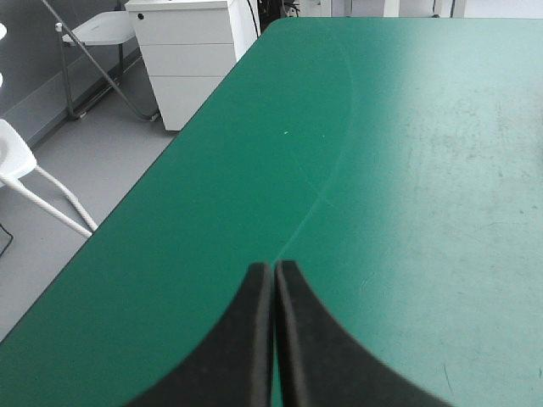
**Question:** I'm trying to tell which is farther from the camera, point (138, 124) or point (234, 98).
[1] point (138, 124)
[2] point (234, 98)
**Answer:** 1

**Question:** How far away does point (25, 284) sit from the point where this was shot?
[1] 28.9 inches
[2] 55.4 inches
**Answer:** 2

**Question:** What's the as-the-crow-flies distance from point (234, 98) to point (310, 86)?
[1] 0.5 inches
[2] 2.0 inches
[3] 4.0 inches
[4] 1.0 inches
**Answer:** 3

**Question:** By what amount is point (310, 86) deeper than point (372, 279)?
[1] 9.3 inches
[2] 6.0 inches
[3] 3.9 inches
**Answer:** 1

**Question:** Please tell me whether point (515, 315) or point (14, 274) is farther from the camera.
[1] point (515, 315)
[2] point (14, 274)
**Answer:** 2

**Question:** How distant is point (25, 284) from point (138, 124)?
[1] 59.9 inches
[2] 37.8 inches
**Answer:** 2

